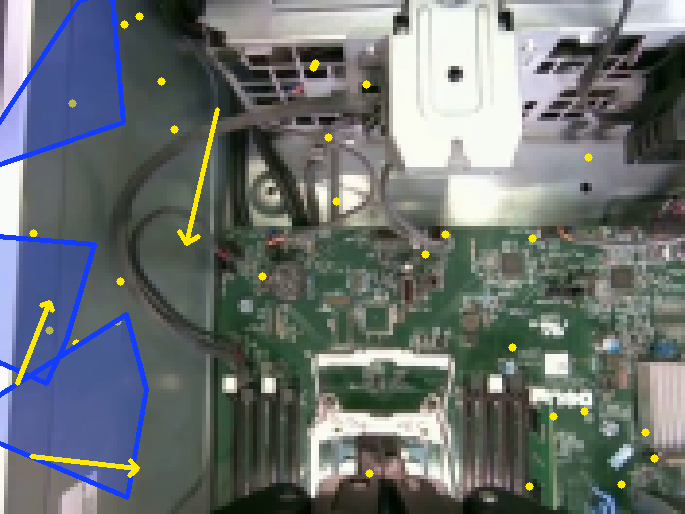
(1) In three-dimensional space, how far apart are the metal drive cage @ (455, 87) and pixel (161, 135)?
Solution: 123 mm.
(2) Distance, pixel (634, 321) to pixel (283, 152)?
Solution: 220 mm.
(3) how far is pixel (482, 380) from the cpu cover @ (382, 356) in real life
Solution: 77 mm.
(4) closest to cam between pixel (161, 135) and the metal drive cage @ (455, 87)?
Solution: The metal drive cage @ (455, 87).
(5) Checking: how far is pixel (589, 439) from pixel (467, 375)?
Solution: 71 mm.
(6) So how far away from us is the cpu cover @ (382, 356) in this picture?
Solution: 178 mm.
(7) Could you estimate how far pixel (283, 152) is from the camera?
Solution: 262 mm.
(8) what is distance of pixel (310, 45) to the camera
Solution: 170 mm.
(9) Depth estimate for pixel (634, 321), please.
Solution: 223 mm.
